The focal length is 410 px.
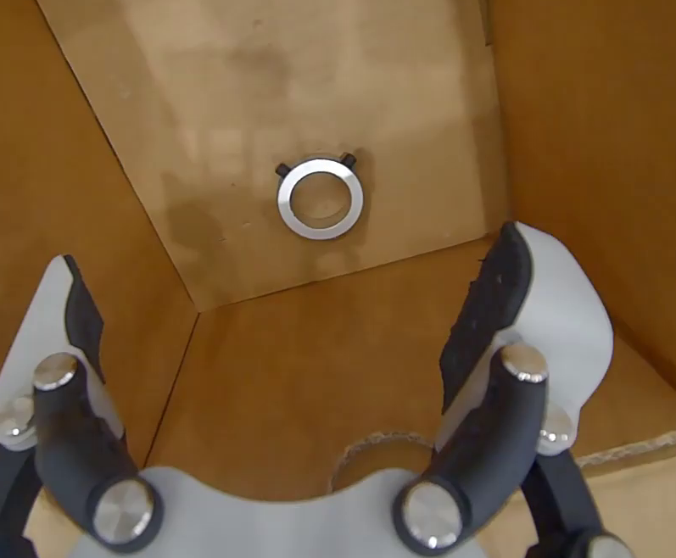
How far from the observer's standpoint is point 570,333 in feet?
0.278

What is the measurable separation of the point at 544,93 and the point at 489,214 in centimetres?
9.3

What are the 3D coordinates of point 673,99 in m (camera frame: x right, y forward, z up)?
(0.095, 0.112, 0.050)

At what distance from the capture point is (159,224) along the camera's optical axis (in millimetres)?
246

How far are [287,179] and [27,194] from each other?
12.6 centimetres

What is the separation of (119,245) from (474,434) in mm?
198

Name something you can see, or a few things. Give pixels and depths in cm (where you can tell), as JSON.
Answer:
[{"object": "small metal ring", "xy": [320, 198]}, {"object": "box floor", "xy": [241, 14], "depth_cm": 18.8}]

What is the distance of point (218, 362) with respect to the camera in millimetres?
239

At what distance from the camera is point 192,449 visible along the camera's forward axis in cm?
19.0

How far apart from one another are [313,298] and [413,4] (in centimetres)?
17.8

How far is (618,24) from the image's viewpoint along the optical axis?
0.120 metres

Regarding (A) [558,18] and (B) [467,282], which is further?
(B) [467,282]

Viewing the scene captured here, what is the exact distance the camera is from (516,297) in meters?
0.088

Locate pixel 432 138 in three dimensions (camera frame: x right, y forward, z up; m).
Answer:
(0.053, 0.231, 0.081)

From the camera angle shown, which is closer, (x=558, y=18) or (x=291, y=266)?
(x=558, y=18)

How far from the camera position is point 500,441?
72 millimetres

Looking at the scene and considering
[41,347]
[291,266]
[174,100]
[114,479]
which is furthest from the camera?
[291,266]

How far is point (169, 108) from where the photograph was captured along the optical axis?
21.0cm
